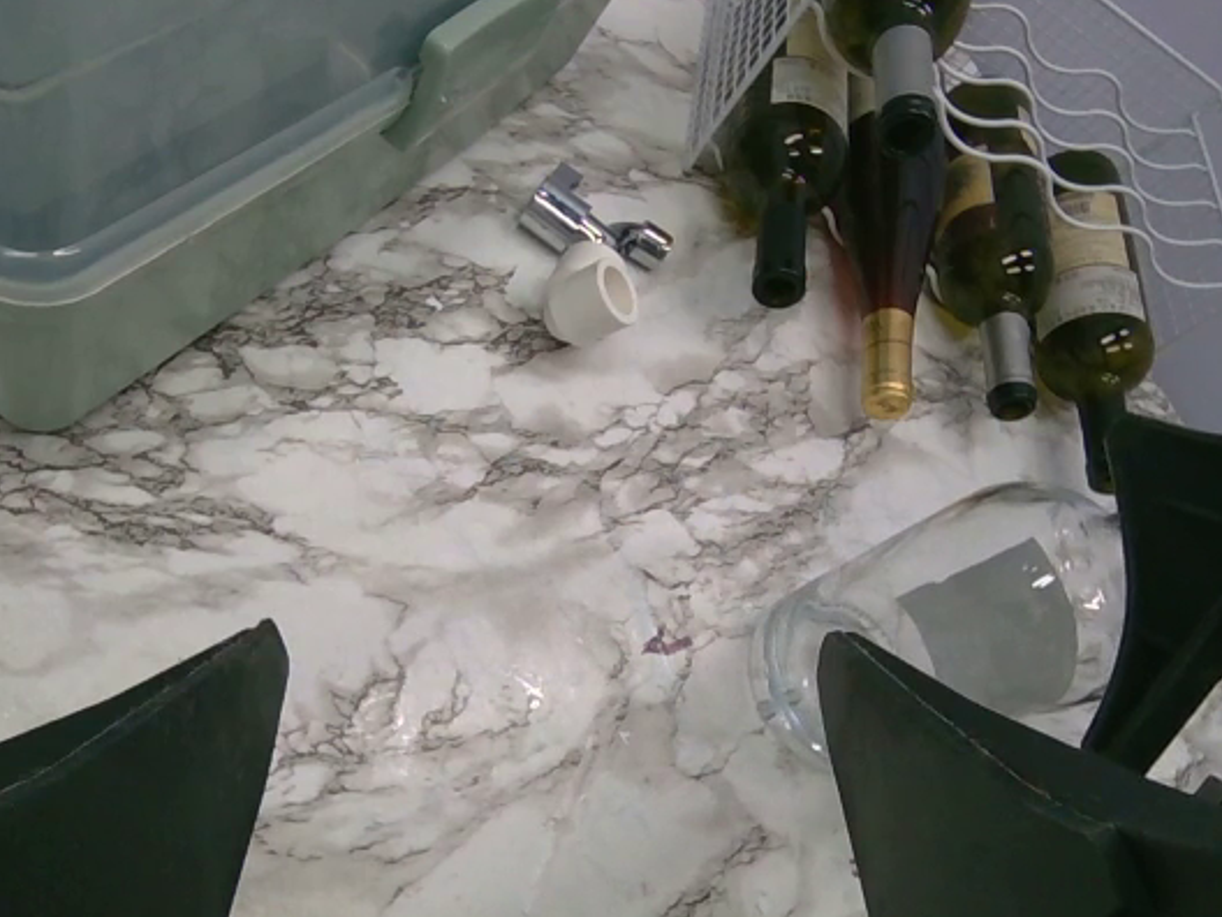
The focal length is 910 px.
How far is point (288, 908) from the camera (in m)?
0.309
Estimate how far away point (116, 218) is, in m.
0.250
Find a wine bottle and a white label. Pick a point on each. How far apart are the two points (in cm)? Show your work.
Wine bottle: pixel (889, 195), depth ≈ 57.3 cm
White label: pixel (1084, 292), depth ≈ 62.4 cm
Gap across the image ≈ 16.0 cm
Depth gap = 62.4 - 57.3 = 5.1 cm
Total distance = √(gap across the image² + depth gap²) = √(16.0² + 5.1²) = 16.8 cm
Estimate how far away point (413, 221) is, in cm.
45.9
